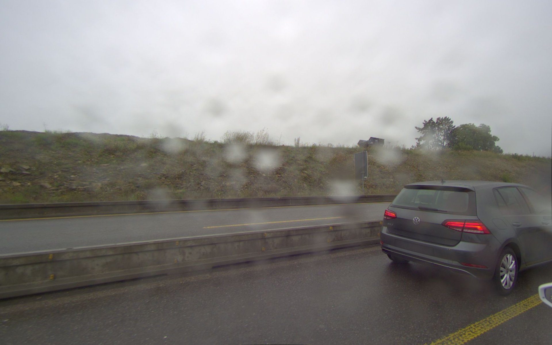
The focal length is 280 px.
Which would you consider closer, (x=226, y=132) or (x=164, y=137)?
(x=164, y=137)

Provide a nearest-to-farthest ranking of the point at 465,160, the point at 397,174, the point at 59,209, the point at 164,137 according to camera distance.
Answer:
the point at 59,209, the point at 164,137, the point at 397,174, the point at 465,160

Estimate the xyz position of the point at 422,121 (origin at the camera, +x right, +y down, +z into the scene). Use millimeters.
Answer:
(37901, -13315, 74399)

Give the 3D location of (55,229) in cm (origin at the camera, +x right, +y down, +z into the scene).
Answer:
(-564, 133, 716)

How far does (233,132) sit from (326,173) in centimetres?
940

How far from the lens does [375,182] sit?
27684 mm

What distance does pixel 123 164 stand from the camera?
18.3m

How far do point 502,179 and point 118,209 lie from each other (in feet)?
163

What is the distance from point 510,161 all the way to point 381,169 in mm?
36817

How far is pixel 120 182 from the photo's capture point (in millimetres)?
16270

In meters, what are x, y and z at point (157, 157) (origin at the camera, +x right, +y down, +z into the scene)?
(-8.66, -1.13, 20.25)

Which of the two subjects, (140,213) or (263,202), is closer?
(140,213)

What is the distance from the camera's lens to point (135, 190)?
53.8 ft

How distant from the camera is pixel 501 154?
54.1m

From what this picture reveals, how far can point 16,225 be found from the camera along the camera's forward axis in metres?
7.48

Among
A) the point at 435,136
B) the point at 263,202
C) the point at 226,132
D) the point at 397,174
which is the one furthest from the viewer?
the point at 435,136

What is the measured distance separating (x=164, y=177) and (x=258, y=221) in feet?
38.6

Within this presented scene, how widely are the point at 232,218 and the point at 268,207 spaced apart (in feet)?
11.7

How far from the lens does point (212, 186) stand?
19.1 metres

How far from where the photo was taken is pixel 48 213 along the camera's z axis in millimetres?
9381

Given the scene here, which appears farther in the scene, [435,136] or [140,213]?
[435,136]

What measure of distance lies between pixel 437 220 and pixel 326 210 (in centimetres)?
827

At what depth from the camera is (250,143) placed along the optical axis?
90.5 feet
